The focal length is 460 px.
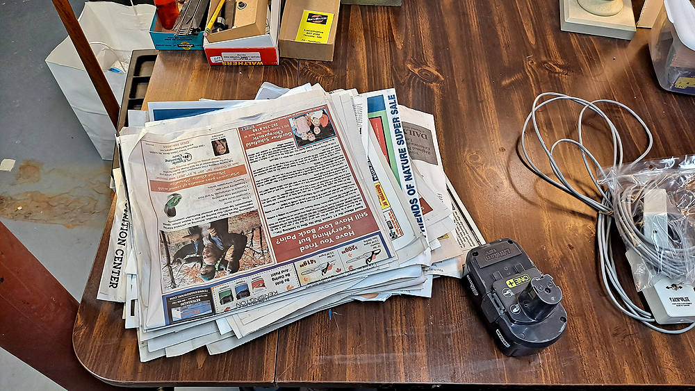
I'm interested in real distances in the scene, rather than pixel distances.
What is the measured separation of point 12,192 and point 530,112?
60.7 inches

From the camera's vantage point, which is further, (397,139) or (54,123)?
(54,123)

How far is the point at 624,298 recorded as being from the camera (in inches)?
22.7

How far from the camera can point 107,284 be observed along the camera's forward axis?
0.56m

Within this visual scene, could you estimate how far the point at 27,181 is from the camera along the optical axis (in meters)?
1.48

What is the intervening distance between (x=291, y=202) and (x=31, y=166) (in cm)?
134

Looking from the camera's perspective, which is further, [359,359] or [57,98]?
[57,98]

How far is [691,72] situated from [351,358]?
72 centimetres

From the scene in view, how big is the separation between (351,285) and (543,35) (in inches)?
25.5

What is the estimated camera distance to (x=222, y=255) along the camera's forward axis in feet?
1.82

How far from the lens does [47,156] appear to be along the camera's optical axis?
1541mm

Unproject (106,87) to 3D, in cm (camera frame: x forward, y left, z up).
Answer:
(119, 63, 28)

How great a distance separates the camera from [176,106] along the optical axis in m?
0.69

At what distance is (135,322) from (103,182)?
1.11 metres

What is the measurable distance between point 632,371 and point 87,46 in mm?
1234

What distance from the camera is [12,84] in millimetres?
1692

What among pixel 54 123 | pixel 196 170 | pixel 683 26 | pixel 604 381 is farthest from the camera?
pixel 54 123

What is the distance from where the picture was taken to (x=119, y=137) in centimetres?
64

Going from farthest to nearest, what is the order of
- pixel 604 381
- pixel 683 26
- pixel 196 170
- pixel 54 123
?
pixel 54 123, pixel 683 26, pixel 196 170, pixel 604 381

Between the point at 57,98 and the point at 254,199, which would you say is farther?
the point at 57,98

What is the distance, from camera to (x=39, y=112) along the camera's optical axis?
1633 mm

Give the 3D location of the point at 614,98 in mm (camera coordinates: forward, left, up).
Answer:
(789, -459, 166)

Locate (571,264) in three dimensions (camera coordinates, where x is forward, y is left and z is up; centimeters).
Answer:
(61, -30, -9)
